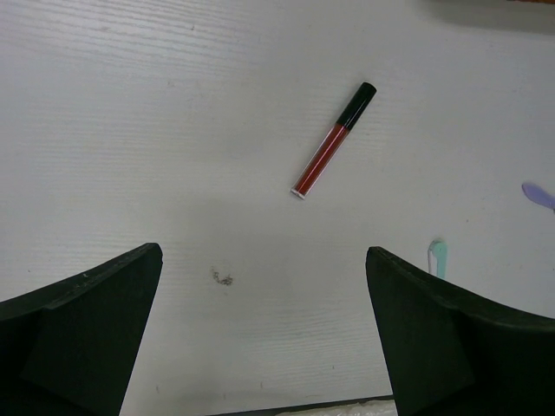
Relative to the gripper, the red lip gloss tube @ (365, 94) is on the right.
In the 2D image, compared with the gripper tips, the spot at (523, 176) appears higher.
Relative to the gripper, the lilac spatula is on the right.
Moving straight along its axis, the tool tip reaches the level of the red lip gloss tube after 15.5 cm.
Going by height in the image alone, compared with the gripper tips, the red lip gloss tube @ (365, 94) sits higher.
